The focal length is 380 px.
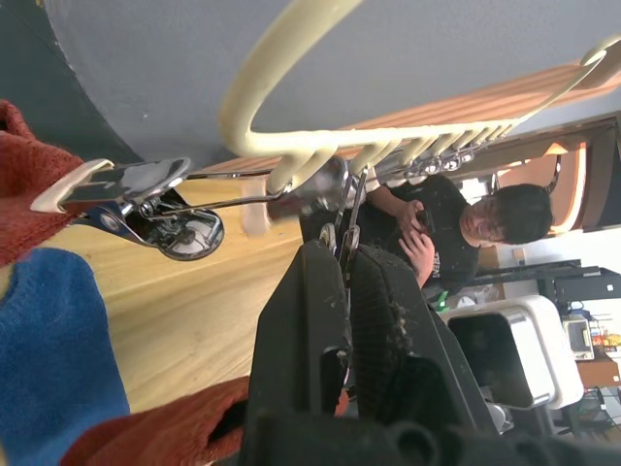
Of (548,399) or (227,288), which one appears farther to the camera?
(227,288)

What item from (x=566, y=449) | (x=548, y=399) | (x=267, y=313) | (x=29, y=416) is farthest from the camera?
(x=29, y=416)

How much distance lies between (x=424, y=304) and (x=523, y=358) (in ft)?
0.316

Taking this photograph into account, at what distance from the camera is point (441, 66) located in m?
0.534

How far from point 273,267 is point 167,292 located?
0.199m

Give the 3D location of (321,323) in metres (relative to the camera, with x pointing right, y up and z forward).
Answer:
(0.002, -0.016, 0.066)

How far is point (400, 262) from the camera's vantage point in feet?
0.278

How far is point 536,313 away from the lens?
0.486ft

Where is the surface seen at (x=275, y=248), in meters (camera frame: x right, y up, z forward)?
(-0.051, -0.024, 0.570)

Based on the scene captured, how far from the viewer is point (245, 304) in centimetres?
48.4

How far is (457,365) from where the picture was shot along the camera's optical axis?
0.212 ft

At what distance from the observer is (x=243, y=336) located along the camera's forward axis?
18.30 inches

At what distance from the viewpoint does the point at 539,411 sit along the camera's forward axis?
5.72 inches

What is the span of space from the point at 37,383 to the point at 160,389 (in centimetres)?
10.6

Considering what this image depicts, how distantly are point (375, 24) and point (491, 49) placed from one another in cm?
17.3

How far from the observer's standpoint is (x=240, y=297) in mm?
479

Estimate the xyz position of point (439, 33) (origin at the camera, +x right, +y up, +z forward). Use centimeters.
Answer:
(18.2, 27.8, 52.9)

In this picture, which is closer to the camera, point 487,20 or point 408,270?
point 408,270

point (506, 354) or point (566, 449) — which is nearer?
point (566, 449)

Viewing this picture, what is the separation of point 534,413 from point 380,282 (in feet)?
0.397

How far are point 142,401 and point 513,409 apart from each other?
28.8 cm

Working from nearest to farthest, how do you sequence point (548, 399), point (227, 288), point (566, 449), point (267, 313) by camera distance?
point (566, 449)
point (267, 313)
point (548, 399)
point (227, 288)

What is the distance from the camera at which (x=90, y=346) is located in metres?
0.287
